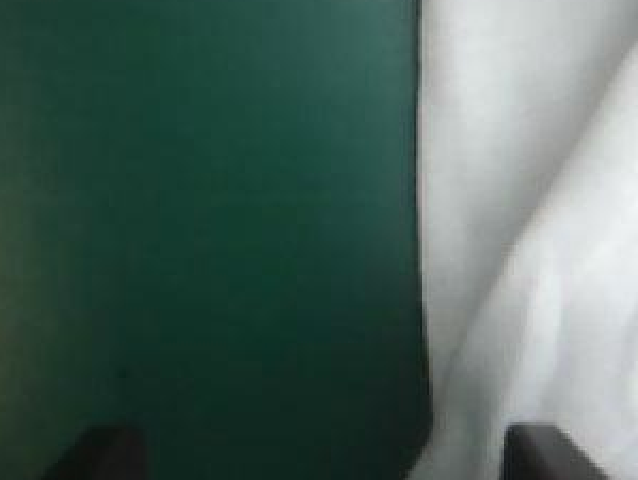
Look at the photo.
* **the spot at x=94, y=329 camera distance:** 160 mm.
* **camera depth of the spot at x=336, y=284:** 160 mm.
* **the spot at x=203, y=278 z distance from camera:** 160 mm.
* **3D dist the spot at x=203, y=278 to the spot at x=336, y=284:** 20 mm.
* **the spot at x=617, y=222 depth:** 153 mm.
